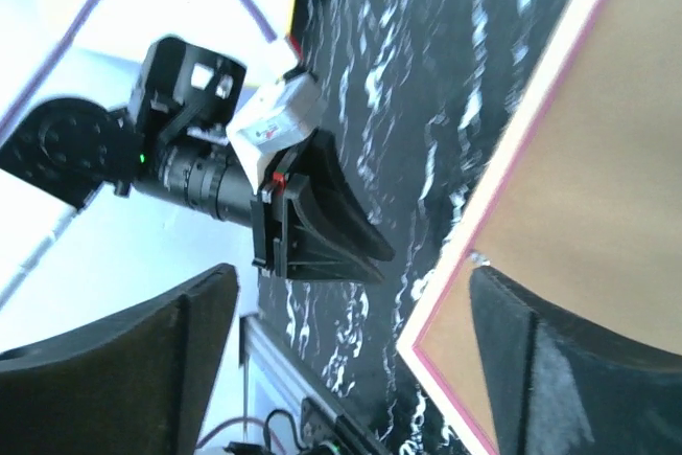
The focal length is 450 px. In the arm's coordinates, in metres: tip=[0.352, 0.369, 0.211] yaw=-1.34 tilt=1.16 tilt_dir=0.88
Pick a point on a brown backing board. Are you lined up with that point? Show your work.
Brown backing board: pixel (649, 226)
Where the gripper would land if lowered vertically: (613, 241)
Offset right in the image ≈ 0.018 m
Offset up in the image ≈ 0.009 m
Image right, in the arm's axes = (cos(yaw), sin(yaw)) = (cos(-1.34), sin(-1.34)) = (0.229, -0.973)
Image up, in the arm's axes = (-sin(yaw), cos(yaw)) = (0.973, 0.229)
Move = offset right × image right + offset up × image up = 0.018 × (0.229, -0.973) + 0.009 × (0.973, 0.229) = (0.013, -0.015) m
Goal = tip + move = (0.352, 0.369) + (0.013, -0.015) = (0.365, 0.354) m
Distance to move = √(0.013² + (-0.015)²) = 0.01985 m
Lined up (within 0.02 m)? 0.01985 < 0.02, so yes
